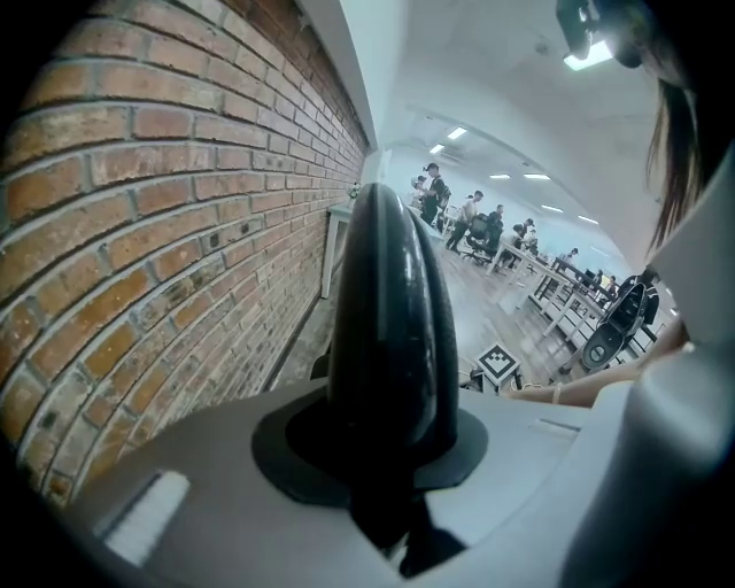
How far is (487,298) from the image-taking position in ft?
7.83

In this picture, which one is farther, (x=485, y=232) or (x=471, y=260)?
(x=471, y=260)

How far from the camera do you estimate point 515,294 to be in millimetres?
2821

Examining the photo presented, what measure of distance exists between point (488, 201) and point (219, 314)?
522.6 cm

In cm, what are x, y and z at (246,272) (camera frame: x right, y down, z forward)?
(-36.1, -5.8, 46.0)

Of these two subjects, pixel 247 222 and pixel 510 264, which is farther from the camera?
pixel 510 264

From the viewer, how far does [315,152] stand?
63.8 cm

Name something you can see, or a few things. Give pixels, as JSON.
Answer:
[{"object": "dark rounded slab", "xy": [391, 334]}]

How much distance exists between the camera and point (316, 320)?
1267 mm

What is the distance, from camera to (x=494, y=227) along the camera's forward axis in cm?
322.7

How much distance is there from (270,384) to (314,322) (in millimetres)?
555

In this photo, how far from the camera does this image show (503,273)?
11.067ft

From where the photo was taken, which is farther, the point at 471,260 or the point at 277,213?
the point at 471,260

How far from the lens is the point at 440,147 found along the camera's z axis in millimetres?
3650

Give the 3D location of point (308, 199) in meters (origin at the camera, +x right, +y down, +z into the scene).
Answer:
(-0.277, -0.447, 0.751)

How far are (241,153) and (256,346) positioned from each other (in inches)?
25.40

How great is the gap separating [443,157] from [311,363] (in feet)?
18.05

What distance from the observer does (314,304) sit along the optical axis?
1353 mm
